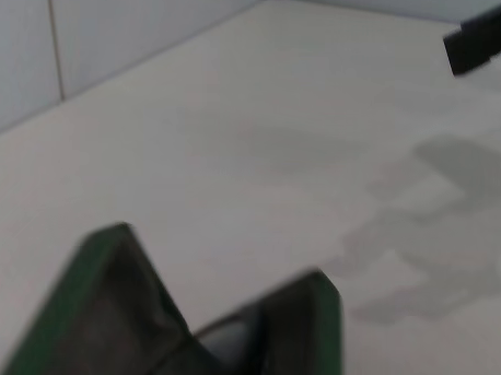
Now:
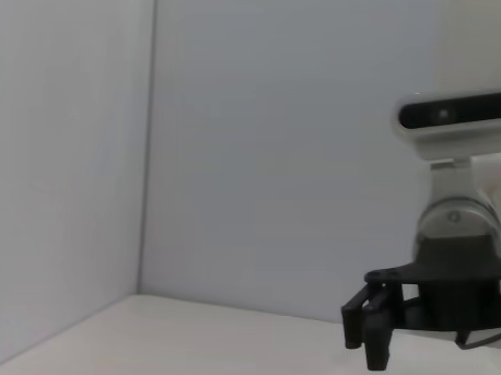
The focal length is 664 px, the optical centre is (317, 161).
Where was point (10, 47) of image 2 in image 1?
out of view
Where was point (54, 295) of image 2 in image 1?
out of view
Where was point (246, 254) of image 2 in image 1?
out of view
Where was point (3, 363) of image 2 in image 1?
[136, 62]
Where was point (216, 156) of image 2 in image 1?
out of view
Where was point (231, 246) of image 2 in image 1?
out of view
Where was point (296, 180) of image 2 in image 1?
out of view
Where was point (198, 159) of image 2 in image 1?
out of view
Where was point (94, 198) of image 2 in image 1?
out of view
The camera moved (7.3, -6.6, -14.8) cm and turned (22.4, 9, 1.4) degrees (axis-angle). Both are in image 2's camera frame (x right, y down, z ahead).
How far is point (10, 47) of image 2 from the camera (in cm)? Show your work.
Same point in image 1: out of view, so can't triangulate
Depth ≈ 63.1 cm
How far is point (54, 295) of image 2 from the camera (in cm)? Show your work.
Same point in image 1: out of view, so can't triangulate
Depth ≈ 74.9 cm
